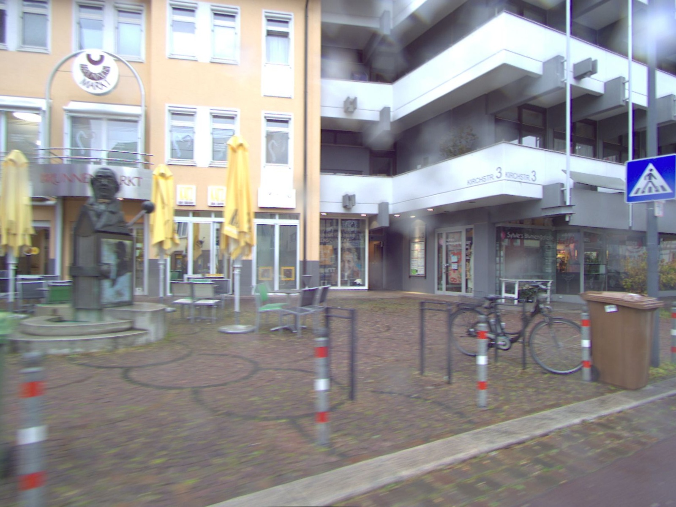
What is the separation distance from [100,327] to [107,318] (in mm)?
609

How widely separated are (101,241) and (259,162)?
8679 millimetres

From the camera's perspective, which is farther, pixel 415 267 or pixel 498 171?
pixel 415 267

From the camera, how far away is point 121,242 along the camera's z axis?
691 cm

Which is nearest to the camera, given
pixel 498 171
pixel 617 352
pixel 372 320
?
pixel 617 352

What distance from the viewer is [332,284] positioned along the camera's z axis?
1704 centimetres

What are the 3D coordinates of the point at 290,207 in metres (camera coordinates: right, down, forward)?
(-1.72, -1.57, 14.86)

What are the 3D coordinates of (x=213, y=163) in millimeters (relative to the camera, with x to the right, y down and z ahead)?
(-4322, -2986, 14195)

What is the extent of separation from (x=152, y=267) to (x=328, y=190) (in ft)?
22.2

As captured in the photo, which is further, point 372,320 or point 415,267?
point 415,267

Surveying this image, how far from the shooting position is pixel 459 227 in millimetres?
15233

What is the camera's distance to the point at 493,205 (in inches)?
550

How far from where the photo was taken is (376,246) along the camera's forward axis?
2489cm

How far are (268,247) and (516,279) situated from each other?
8.61m

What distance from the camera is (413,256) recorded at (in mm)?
17349

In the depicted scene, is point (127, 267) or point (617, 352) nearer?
point (617, 352)

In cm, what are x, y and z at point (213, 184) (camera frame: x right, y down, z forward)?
(-431, -229, 1414)

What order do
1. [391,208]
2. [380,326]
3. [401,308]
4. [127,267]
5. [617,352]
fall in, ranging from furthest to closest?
[391,208] > [401,308] > [380,326] > [127,267] > [617,352]

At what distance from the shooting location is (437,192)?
14.0 meters

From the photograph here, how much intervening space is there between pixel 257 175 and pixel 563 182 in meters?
9.54

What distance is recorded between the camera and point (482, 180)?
40.7 feet

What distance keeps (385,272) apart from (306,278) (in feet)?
20.8

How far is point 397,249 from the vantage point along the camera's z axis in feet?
60.6
